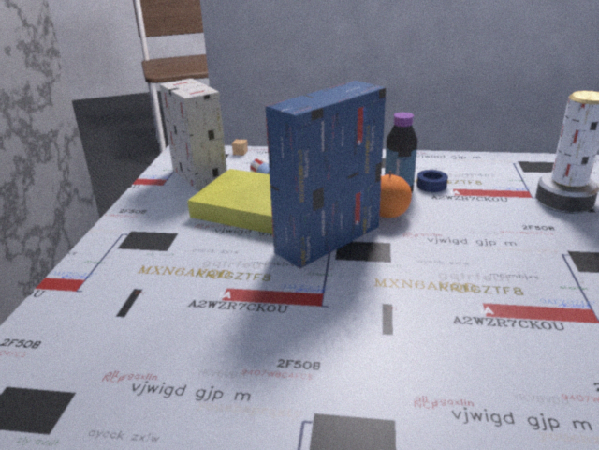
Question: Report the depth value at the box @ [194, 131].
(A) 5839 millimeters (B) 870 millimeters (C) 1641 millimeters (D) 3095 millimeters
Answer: B

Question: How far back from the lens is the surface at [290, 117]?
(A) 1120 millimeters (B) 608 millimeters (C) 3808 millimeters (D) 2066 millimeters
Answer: B

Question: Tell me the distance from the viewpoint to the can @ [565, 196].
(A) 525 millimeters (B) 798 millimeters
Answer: B

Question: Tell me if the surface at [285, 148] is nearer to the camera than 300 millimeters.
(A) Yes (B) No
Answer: B

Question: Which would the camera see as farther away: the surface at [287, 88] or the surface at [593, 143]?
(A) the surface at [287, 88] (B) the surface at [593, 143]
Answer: A

